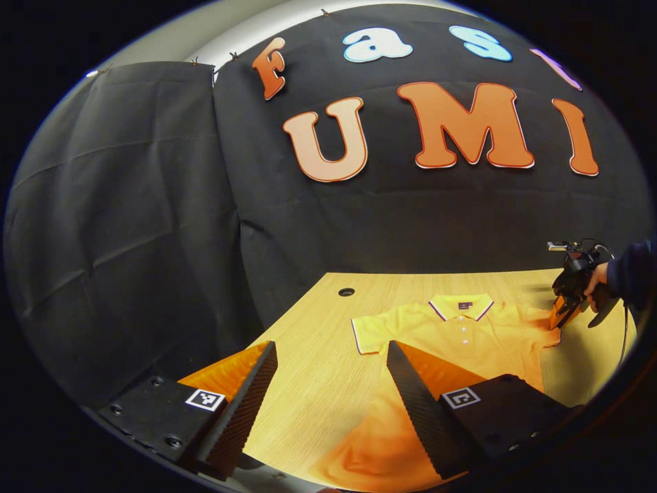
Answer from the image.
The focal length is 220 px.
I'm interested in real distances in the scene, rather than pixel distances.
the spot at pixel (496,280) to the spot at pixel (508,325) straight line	9.8 inches
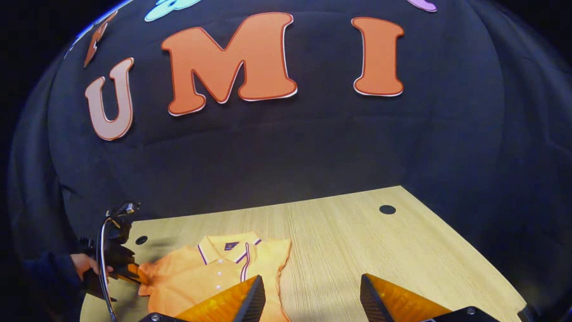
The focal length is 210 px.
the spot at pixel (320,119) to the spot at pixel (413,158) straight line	14.3 inches
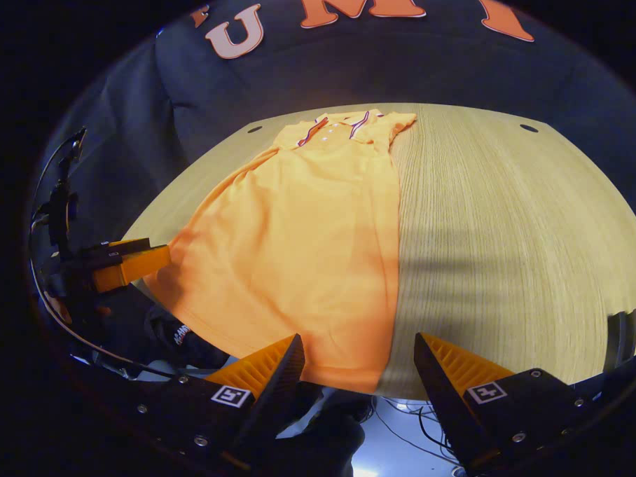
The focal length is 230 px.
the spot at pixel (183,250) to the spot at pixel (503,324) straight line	14.7 inches
